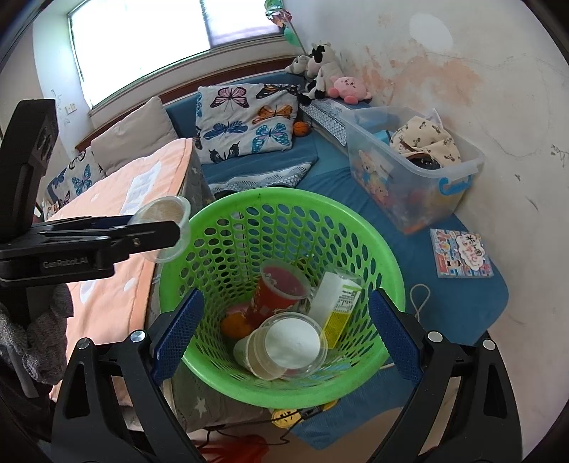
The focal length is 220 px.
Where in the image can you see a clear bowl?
(291, 342)

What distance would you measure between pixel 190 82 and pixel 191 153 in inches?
47.17

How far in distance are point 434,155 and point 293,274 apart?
0.475 meters

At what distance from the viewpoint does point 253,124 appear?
3.504ft

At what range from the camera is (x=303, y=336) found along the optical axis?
0.265 meters

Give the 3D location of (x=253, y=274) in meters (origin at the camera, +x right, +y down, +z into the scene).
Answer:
(-0.060, 0.080, 0.381)

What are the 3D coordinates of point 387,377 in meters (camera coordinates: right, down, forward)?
(0.211, 0.308, 0.345)

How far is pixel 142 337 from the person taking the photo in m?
0.065

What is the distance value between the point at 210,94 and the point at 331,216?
44.64 inches

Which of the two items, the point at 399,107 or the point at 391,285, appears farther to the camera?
the point at 399,107

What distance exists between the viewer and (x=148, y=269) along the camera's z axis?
0.257 m

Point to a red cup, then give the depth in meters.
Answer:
[281, 288], 0.333 meters

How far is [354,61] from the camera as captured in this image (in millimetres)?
855

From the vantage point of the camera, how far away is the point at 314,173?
86.1 centimetres

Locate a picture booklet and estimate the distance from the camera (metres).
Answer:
(462, 253), 0.495 metres

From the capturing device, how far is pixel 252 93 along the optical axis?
1.044 metres

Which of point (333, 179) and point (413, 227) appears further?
point (333, 179)

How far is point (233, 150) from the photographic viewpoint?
107.0 centimetres

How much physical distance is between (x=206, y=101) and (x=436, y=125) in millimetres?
1126
